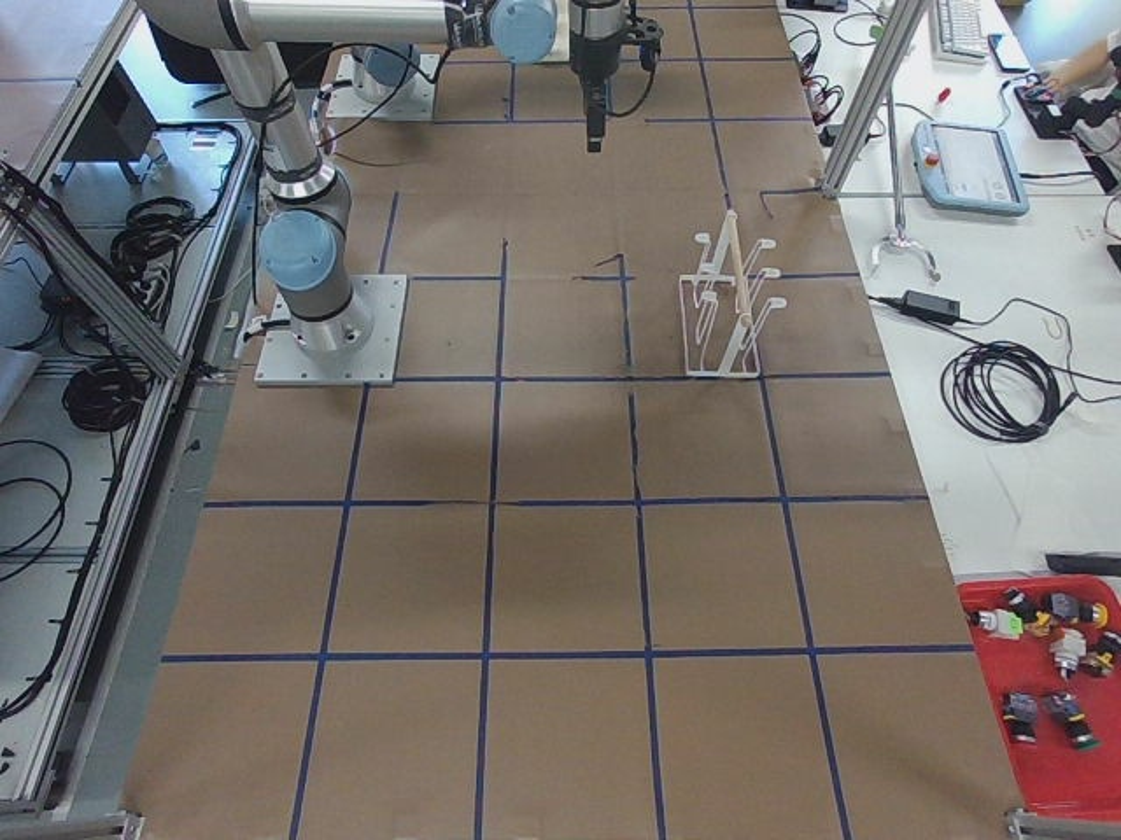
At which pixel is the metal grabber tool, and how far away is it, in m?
(901, 238), 1.432 m
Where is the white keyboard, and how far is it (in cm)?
(957, 35), 176.1 cm
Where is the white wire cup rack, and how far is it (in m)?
(726, 310), 1.237 m
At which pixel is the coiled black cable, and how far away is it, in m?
(1001, 389), 1.238 m
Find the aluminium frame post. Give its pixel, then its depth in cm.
(897, 34), 110.1 cm
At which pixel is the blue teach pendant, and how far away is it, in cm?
(962, 165), 151.5 cm
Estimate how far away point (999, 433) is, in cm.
119.5
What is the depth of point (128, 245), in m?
2.178
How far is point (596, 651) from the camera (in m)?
0.948
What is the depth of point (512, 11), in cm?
71.0
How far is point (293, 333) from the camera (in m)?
1.196
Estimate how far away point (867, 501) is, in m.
1.054
